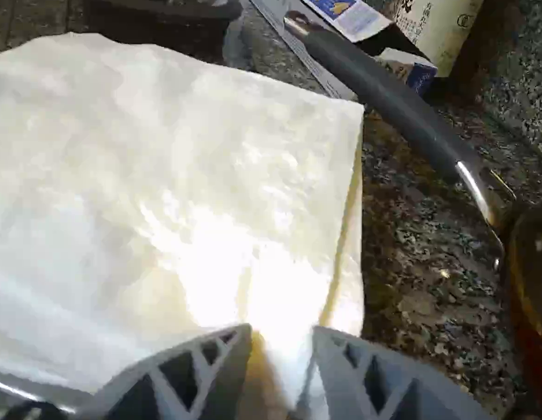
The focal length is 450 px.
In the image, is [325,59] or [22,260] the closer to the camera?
[22,260]

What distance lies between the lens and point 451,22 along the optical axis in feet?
1.21

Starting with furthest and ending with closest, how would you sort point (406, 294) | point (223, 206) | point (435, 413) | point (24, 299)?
point (406, 294) → point (223, 206) → point (24, 299) → point (435, 413)

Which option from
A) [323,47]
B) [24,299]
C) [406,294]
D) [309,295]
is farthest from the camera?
[323,47]

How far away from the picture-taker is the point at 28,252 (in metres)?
0.12

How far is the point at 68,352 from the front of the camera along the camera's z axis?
0.11 meters

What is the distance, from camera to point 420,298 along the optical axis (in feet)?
0.68

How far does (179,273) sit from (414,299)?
120 millimetres

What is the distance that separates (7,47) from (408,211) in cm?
29.6

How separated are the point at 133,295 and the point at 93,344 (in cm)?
1.6

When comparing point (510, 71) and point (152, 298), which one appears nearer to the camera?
point (152, 298)

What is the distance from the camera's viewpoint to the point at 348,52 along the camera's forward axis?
10.22 inches

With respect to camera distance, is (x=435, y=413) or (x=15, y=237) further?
(x=15, y=237)

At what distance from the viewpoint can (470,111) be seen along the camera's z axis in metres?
0.44

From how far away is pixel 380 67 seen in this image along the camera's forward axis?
0.837ft

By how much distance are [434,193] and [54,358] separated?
0.802ft

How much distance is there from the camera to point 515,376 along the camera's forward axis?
7.12 inches

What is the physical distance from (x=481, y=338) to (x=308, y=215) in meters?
0.10

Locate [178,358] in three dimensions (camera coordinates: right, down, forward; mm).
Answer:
(-20, 33, 97)

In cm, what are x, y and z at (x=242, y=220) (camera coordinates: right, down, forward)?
(-1.0, 0.4, 15.1)

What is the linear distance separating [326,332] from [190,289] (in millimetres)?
41

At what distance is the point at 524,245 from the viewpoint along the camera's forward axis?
0.20m

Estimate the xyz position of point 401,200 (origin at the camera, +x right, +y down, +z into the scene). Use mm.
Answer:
(80, -6, 271)
